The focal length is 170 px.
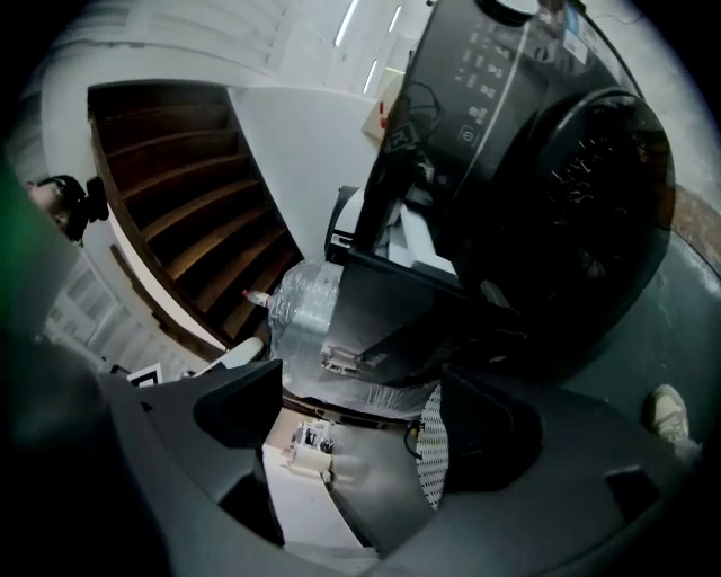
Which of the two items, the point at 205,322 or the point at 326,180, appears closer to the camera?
the point at 205,322

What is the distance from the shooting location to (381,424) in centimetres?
143.2

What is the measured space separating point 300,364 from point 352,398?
0.285 m

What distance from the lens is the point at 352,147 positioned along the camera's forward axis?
121.2 cm

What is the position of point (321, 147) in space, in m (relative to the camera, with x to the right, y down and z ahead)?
(-0.347, -1.199, 1.220)

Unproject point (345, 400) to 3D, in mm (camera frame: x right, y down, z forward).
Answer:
(-77, 541, 709)

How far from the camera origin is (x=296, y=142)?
119.0 cm

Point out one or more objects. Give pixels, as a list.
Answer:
- round door (575, 214)
- drawer (392, 246)

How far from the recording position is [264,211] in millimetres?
1401

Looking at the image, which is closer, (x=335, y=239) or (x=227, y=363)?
(x=227, y=363)

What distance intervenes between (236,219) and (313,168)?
2.657ft

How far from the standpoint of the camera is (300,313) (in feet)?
1.880

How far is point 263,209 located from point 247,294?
3.552 ft

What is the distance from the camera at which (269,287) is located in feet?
4.666

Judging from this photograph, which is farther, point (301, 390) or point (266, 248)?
point (266, 248)

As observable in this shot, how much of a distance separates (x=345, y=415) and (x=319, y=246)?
1.674 metres

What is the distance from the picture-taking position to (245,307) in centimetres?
120.1

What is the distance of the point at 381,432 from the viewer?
154.3 cm
